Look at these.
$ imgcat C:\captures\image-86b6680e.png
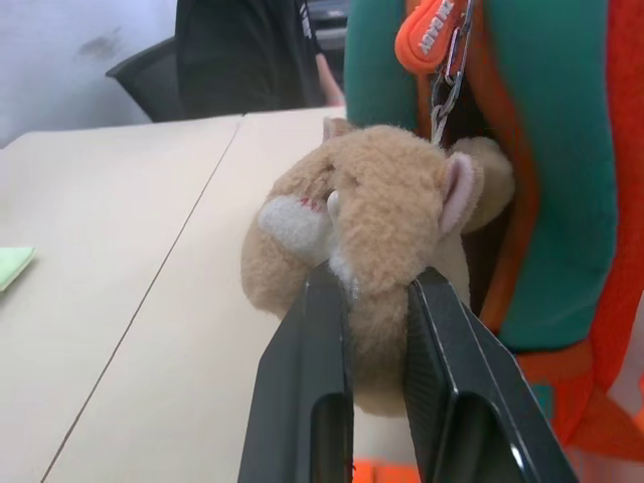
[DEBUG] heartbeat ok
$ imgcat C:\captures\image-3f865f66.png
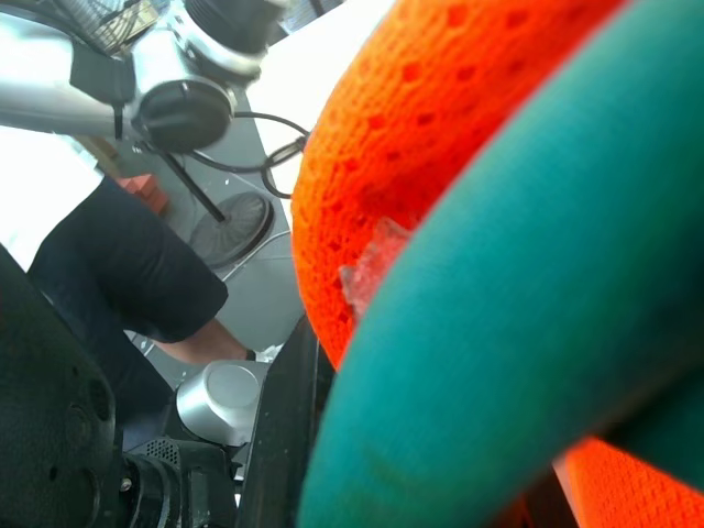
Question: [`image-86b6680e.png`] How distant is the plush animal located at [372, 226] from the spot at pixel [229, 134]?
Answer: 0.550 meters

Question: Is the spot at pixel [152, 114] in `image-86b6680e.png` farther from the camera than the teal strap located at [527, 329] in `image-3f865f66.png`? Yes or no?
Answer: yes

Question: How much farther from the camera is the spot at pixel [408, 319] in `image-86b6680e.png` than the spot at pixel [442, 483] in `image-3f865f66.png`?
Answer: 0.020 meters

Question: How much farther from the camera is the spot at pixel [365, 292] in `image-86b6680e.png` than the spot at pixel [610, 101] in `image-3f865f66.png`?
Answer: 0.027 meters

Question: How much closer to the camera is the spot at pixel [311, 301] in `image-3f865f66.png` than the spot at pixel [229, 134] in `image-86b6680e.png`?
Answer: 0.519 meters

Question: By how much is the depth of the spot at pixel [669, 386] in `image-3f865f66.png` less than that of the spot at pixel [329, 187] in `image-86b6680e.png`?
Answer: 0.039 meters

